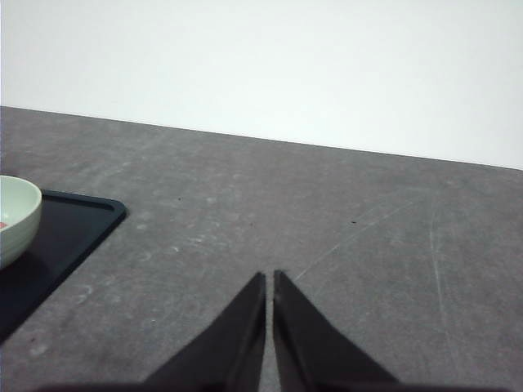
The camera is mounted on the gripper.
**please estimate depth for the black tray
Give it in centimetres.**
approximately 39.6 cm

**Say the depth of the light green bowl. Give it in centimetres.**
approximately 34.7 cm

